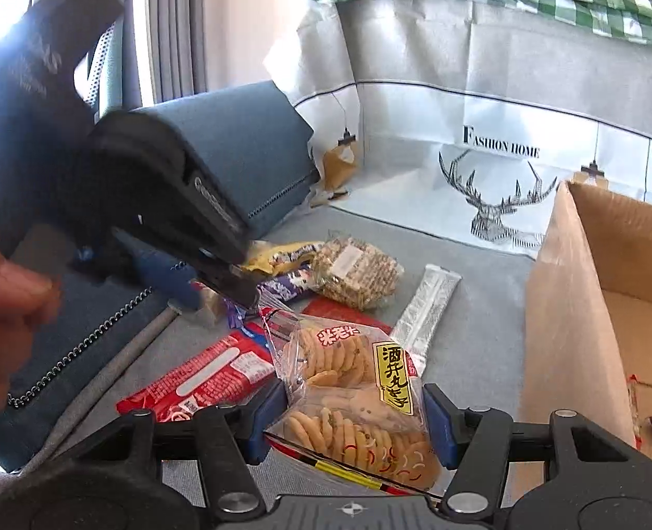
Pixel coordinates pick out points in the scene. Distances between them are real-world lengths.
The estimated distance from the spot at pixel (105,323) to the spot at pixel (280,483) is 0.187 meters.
The estimated distance from the spot at pixel (551,390) to the spot at pixel (78,62) is 0.274 meters.
The estimated distance from the spot at pixel (277,210) to the spot at pixel (360,254) is 0.191 meters.
Between the spot at pixel (78,62) and the spot at pixel (360,254), the object deeper in the scene is the spot at pixel (360,254).
In camera coordinates, the spot at pixel (105,323) has a depth of 0.279 meters.
The distance from the camera to the spot at pixel (280,483) comes out to 0.210 meters.
